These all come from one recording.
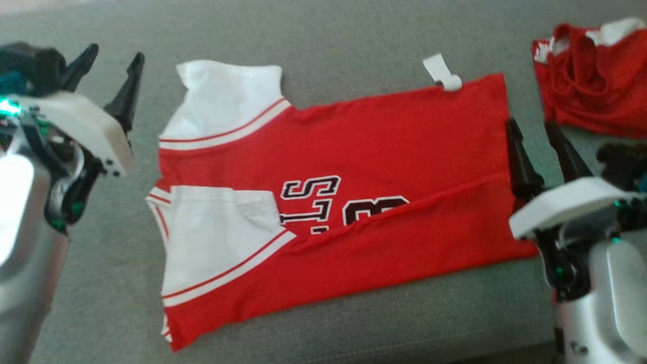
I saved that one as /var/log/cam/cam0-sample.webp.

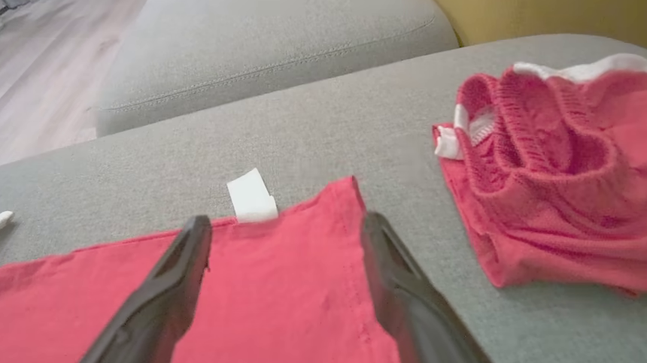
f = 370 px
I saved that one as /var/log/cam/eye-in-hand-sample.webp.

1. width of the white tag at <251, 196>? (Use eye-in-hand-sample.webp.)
around 2.6 centimetres
